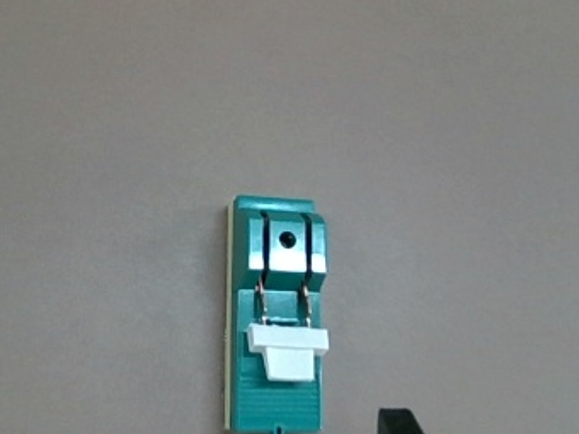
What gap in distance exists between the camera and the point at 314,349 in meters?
0.316

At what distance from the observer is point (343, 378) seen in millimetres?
363

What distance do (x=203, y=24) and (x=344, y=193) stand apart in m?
0.133

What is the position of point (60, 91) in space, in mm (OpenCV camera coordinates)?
(-129, -71, 358)

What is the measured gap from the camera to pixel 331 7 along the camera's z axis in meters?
0.420

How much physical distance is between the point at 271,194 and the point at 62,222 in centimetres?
11.6

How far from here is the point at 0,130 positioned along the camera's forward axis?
0.343m

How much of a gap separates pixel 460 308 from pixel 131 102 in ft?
0.729

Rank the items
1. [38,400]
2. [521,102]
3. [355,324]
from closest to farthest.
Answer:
[38,400], [355,324], [521,102]

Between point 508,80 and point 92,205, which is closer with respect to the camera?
point 92,205

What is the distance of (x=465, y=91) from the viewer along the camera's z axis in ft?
1.418

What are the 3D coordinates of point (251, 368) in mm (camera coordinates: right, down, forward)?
(-19, 72, 319)

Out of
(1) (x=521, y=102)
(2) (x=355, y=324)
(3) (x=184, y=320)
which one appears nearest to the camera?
(3) (x=184, y=320)

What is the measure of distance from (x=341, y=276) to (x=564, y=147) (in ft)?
0.592

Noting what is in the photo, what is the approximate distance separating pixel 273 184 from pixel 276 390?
117mm

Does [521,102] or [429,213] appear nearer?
[429,213]

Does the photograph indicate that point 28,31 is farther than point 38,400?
Yes

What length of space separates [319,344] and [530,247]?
17.0 cm

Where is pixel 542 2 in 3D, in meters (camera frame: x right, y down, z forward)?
(0.176, -0.150, 0.469)

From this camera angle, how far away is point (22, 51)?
0.357m

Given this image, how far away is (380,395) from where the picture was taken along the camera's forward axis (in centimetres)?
36.6

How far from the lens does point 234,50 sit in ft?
1.292

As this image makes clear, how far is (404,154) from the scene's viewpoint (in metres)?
0.408
